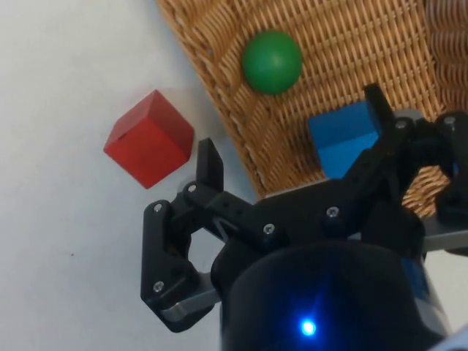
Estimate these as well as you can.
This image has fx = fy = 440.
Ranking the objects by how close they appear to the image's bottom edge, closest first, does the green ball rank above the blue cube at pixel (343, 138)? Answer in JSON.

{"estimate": "no"}

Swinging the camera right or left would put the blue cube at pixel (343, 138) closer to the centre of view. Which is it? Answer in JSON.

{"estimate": "right"}

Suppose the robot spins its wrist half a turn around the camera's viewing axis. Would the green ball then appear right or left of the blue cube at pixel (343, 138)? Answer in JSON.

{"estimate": "right"}

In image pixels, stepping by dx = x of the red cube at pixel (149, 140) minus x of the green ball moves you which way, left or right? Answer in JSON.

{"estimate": "left"}

